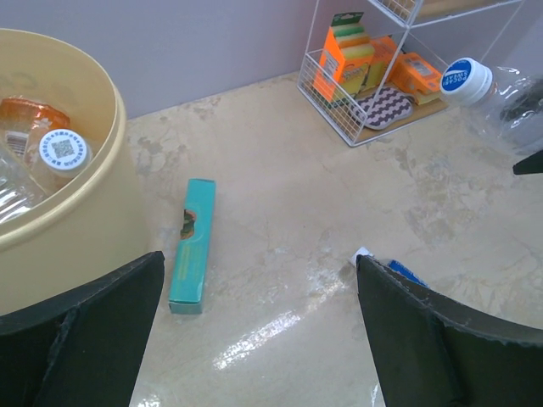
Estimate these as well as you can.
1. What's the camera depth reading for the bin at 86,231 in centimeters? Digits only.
27.8
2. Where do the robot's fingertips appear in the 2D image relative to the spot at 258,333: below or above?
above
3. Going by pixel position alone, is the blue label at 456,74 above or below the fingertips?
above
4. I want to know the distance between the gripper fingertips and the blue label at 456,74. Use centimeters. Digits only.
21.8
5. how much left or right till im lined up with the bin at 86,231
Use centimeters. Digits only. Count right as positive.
-15.3
